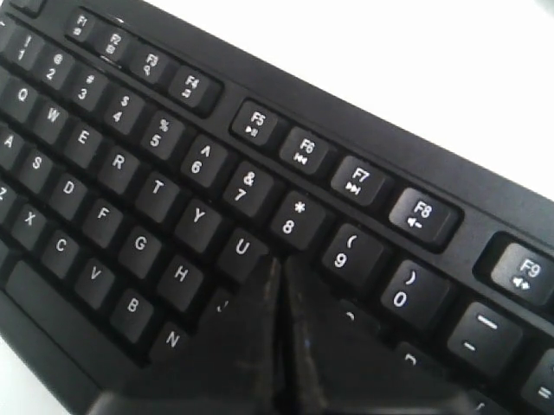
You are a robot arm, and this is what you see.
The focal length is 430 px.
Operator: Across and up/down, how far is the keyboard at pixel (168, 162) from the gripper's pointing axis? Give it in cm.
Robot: left: 3.8 cm and up: 3.1 cm
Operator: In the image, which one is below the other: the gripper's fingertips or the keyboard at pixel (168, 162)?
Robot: the gripper's fingertips
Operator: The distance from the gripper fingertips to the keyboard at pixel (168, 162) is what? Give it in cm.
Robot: 6.4 cm
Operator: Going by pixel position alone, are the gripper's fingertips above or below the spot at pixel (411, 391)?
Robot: above
